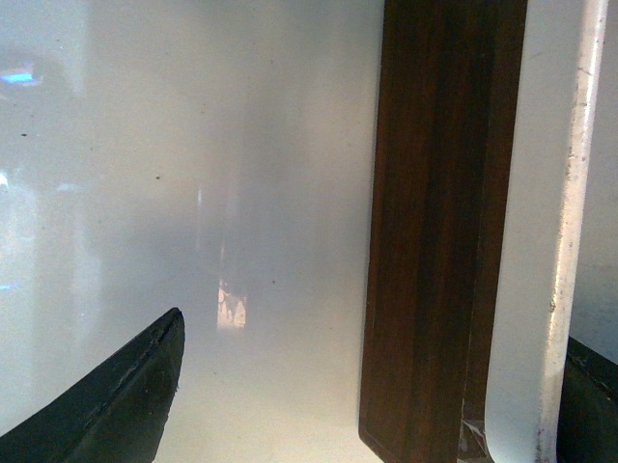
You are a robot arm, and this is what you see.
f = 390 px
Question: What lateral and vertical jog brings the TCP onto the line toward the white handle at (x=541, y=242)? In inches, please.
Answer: 1.5 to the right; 1.2 up

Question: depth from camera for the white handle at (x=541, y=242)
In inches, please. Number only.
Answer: 2.9

